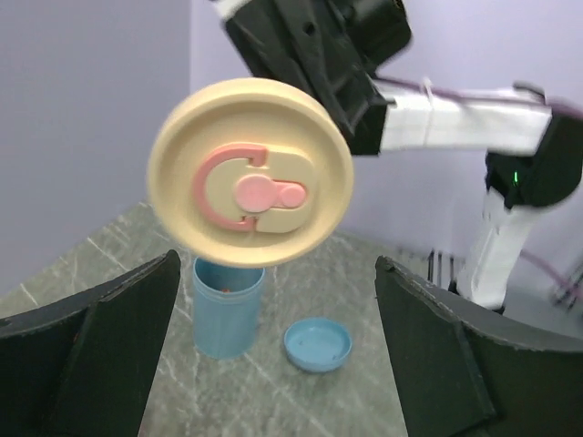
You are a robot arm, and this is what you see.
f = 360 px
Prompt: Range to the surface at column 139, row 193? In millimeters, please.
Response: 865 millimeters.

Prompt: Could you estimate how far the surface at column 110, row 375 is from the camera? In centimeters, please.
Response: The surface at column 110, row 375 sits about 9.4 centimeters away.

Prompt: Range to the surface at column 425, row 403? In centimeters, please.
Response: Estimated at 9.4 centimeters.

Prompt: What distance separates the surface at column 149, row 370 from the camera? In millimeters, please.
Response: Roughly 121 millimeters from the viewpoint.

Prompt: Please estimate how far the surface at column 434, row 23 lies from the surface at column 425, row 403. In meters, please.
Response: That's roughly 0.760 meters.

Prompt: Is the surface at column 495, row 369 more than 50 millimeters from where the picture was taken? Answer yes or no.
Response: yes

